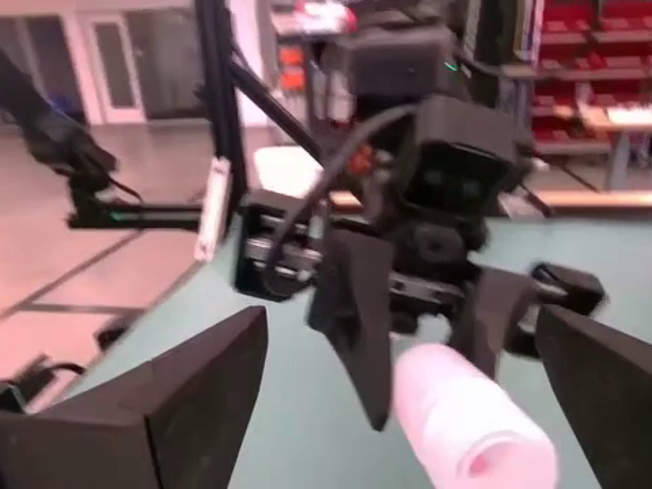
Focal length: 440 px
Along the viewing direction, how far away is point x=253, y=317 (cm)? Reply in plain English. Answer: 9.8 cm, roughly.
Camera-to-point x=568, y=178 range (cm)? Reply in plain English. Answer: I'd say 298.4 cm.
Tell me the distance from the camera to point x=511, y=215. (in cm) Reply in plain English. Answer: I'd estimate 61.8 cm.
Estimate how far from the lens point x=341, y=209 is. (in cm) Reply in plain English. Answer: Looks like 64.9 cm.
